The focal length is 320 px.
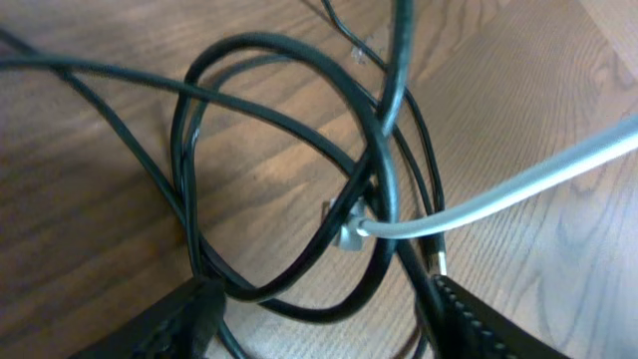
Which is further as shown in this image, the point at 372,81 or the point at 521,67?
the point at 521,67

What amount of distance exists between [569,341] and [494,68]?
258mm

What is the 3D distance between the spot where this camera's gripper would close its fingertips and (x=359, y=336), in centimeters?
9.1

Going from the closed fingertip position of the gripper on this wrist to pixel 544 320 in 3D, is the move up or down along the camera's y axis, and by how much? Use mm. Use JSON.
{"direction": "down", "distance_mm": 74}

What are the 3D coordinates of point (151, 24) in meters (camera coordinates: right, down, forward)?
(-0.090, -0.082, 0.169)

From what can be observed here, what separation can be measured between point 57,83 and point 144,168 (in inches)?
2.01

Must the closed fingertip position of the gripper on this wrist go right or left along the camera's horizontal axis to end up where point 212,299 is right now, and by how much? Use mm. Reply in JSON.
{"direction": "left", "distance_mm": 33}

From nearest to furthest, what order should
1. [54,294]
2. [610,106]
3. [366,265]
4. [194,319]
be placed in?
1. [194,319]
2. [54,294]
3. [366,265]
4. [610,106]

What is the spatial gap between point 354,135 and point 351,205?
132 mm

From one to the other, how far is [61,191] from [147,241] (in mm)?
38

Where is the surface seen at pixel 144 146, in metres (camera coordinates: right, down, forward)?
(-0.082, -0.016, 0.149)

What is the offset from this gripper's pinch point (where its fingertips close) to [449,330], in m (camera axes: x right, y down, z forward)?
(0.034, 0.005, -0.012)

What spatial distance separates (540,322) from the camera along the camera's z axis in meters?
0.24

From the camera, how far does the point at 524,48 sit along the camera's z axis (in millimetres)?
388

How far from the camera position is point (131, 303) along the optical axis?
5.03 inches

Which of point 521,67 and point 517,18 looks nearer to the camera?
point 521,67

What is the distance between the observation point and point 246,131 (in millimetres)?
176

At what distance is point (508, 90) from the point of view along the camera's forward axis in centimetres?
33.5

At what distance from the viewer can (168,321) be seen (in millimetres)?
71

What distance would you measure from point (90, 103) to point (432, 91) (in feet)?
0.78

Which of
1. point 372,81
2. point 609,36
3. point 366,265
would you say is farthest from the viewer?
point 609,36

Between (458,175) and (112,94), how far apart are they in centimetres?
23.0

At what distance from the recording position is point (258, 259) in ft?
0.52

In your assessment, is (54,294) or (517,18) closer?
(54,294)

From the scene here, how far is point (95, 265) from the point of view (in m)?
0.13

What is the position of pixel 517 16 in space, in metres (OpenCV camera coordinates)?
(0.251, -0.209, 0.409)

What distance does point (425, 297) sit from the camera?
0.09 m
